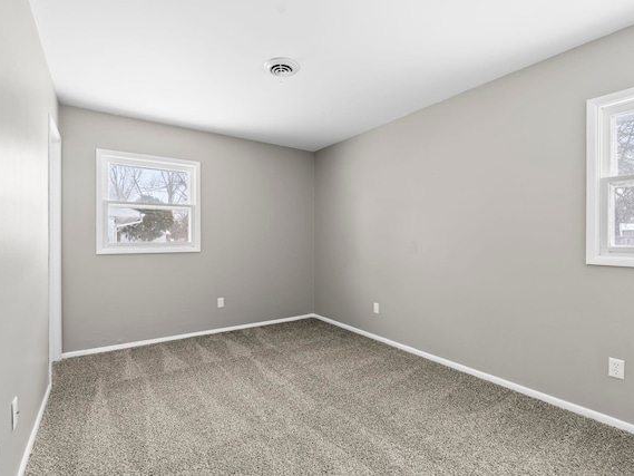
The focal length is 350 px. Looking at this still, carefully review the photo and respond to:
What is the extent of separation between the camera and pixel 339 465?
1794mm

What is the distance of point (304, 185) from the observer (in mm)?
4886

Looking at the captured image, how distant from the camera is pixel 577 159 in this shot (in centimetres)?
229

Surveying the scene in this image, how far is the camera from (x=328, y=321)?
15.3 ft

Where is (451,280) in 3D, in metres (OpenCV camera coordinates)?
(1.21, 0.38, 3.12)

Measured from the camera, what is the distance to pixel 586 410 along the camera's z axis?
7.44 ft

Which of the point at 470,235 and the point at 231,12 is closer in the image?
the point at 231,12

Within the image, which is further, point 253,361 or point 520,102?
point 253,361

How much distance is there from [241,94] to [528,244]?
2.62 meters

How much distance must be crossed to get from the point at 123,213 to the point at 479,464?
12.2ft

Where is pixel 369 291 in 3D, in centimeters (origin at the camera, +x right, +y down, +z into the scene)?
(61, 62, 405)

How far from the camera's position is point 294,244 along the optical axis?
15.8 ft

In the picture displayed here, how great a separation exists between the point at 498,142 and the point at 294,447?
2598 millimetres

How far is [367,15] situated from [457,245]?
1972mm

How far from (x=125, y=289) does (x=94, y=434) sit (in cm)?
179

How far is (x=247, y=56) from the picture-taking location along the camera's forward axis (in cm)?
242

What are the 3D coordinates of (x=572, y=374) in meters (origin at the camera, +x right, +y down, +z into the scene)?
(1.71, 0.91, 2.34)

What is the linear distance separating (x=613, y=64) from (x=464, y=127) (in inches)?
40.5

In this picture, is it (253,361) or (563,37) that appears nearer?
(563,37)

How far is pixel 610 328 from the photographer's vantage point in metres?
2.17

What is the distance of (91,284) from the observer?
11.2 feet

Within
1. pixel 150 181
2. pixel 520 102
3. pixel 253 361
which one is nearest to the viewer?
pixel 520 102

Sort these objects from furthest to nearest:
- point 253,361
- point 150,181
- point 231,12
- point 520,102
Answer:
point 150,181
point 253,361
point 520,102
point 231,12
